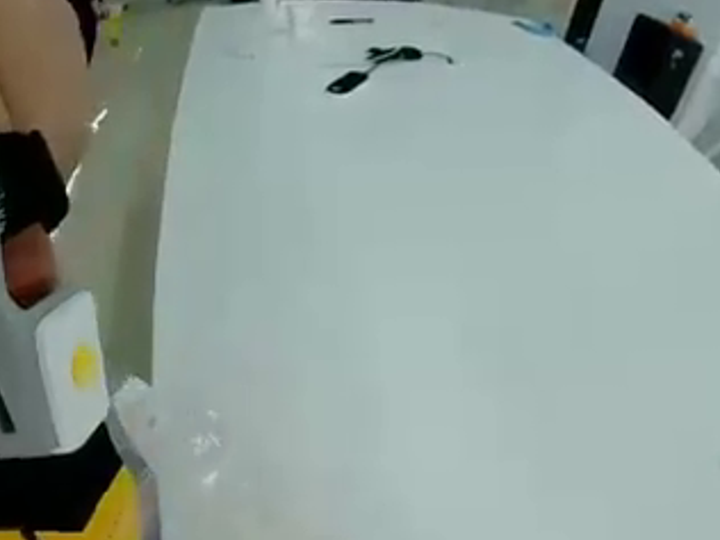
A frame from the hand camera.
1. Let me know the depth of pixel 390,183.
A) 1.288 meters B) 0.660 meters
B
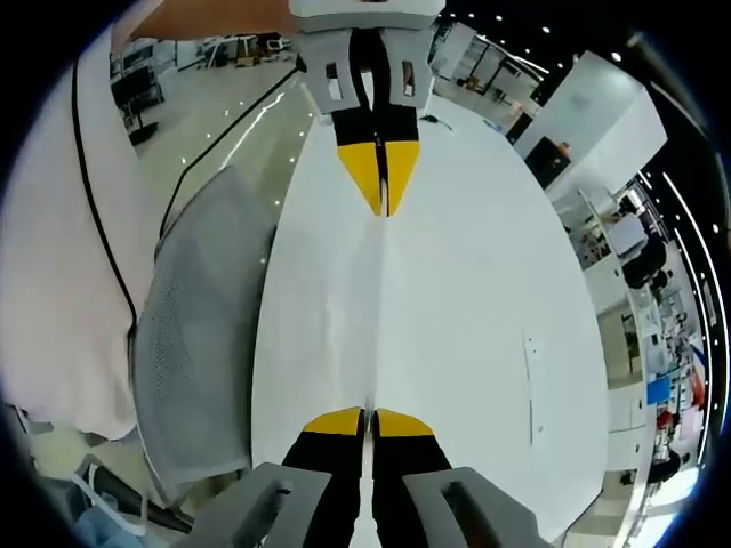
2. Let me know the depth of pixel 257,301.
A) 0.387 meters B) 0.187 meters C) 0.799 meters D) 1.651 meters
A
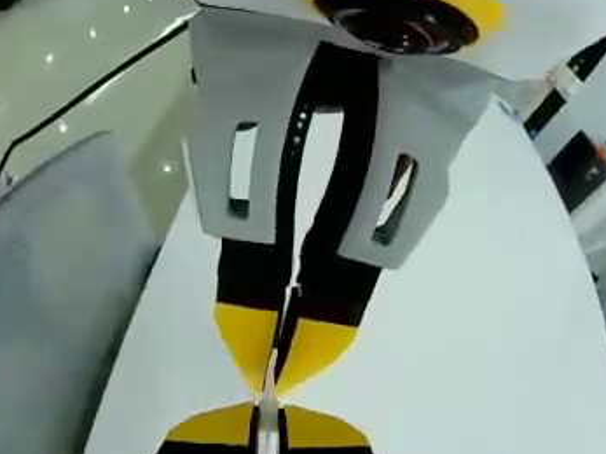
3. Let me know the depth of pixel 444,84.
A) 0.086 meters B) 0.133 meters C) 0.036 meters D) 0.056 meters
A
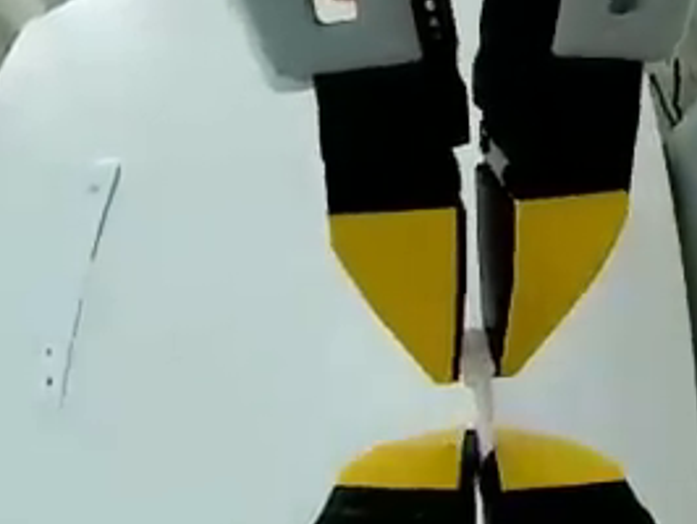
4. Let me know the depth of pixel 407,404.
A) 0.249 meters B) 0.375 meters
B
